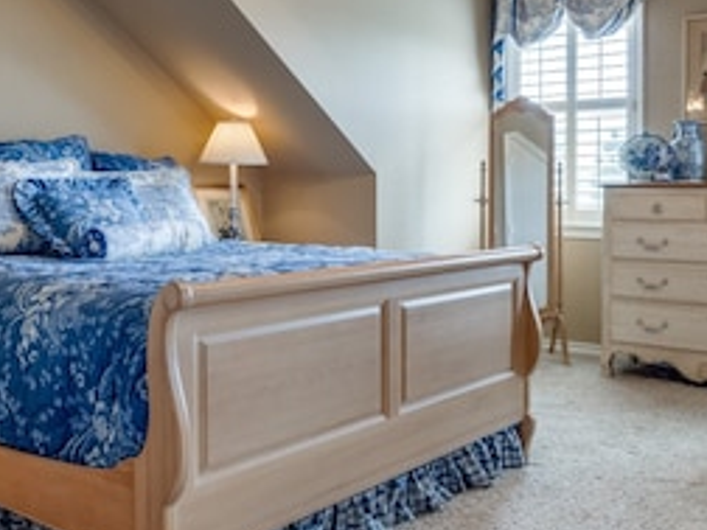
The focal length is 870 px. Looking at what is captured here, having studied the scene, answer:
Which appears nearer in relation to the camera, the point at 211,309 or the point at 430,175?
the point at 211,309

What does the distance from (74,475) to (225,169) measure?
111 inches

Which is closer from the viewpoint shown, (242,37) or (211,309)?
(211,309)

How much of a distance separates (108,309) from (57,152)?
72.8 inches

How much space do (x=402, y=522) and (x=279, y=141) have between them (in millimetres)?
2527

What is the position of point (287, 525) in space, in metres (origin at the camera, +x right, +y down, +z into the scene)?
(-0.16, 0.65, 2.29)

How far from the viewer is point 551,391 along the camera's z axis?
4.20 metres

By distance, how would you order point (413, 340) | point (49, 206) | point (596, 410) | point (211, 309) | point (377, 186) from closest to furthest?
point (211, 309) < point (413, 340) < point (49, 206) < point (596, 410) < point (377, 186)

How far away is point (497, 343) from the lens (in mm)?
3047

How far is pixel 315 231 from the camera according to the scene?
4846 mm

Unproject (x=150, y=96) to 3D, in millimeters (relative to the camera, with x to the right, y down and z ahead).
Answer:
(-1000, -848, 4403)

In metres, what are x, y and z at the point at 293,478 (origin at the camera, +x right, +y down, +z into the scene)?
(-0.14, 0.53, 2.27)

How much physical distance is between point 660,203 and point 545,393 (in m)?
1.11

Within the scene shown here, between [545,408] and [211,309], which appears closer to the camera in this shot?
[211,309]

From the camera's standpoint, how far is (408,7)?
4.68 m

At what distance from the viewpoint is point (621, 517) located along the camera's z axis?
2.65 metres

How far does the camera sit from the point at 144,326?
2053mm

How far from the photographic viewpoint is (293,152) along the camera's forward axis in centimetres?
471

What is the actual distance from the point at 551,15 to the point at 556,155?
2.77 ft

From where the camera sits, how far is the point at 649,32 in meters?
4.71

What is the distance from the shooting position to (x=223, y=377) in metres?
2.10

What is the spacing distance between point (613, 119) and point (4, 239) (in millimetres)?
3337

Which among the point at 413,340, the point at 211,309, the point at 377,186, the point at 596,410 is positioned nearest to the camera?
the point at 211,309
